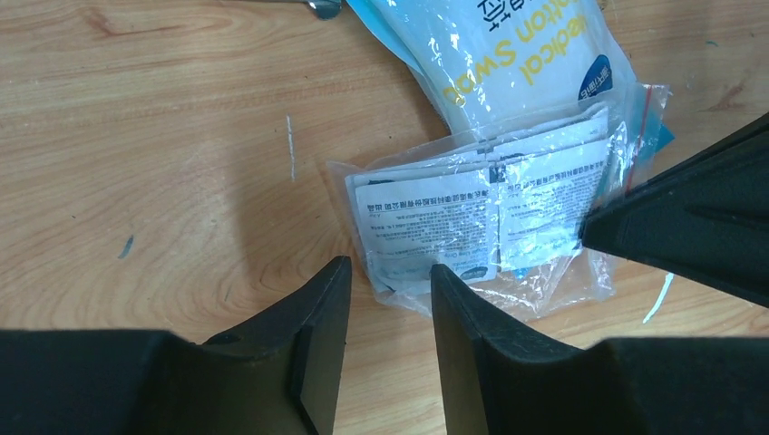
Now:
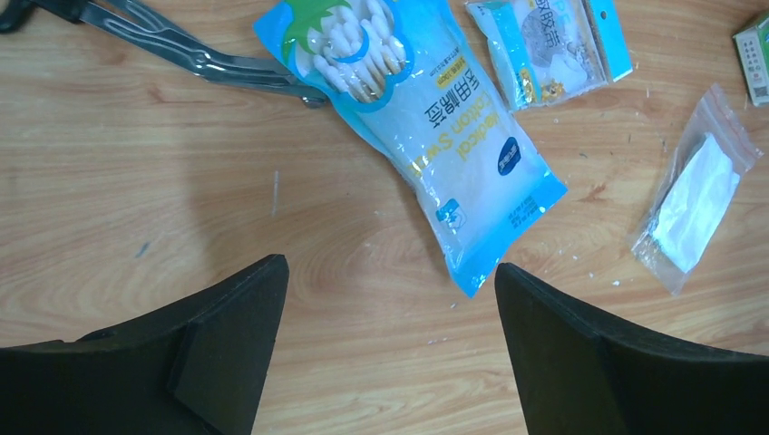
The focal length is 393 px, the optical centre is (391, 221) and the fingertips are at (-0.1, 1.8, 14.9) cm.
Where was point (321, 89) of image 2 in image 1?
out of view
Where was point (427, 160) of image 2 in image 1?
[475, 81]
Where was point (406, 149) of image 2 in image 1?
[445, 61]
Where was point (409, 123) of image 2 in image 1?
[453, 20]
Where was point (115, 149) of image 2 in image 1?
[60, 113]
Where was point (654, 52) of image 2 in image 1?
out of view
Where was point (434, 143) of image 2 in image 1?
[488, 55]
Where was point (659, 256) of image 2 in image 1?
out of view
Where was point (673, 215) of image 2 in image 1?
out of view
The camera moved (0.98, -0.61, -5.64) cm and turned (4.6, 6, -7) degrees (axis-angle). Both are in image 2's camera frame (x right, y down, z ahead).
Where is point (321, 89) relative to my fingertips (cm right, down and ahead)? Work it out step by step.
In image 1: out of view, so can't triangulate
Depth by eye ≈ 17.4 cm
Right of the camera = (x − centre x) × depth ÷ focal length = (321 − 391) × 17.4 ÷ 393 = -3.1 cm
Down from the camera = (y − centre y) × depth ÷ focal length = (89 − 221) × 17.4 ÷ 393 = -5.8 cm
Offset = (right, down, depth) − fingertips = (-3.1, -5.8, 17.4) − (-0.1, 1.8, 14.9) = (-3.0, -7.6, 2.5) cm
Would closing now pinch that exact spot? no
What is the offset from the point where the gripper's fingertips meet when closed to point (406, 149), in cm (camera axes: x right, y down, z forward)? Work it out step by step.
In image 1: (445, 61)
Lens distortion: small
Without the rotation = (445, 61) rotated by (-4.6, -6, 7) degrees = (419, 103)
Disparity in y = 103 − 149 = -46 px
Pixels from centre = 103 − 221 = -118 px
Depth = (focal length × move down − pixels from centre × move ahead) ÷ disparity = (393 × (-0.61) − (-118) × (-5.64)) ÷ (-46) = (-239.73 − 665.52) ÷ (-46) = -905.25 ÷ (-46) = 19.7 cm
Right of the camera = (x − centre x) × depth ÷ focal length = (406 − 391) × 19.7 ÷ 393 = 0.8 cm
Down from the camera = (y − centre y) × depth ÷ focal length = (149 − 221) × 19.7 ÷ 393 = -3.6 cm
Offset = (right, down, depth) − fingertips = (0.8, -3.6, 19.7) − (-0.1, 1.8, 14.9) = (0.9, -5.4, 4.8) cm
Would closing now pinch that exact spot? no
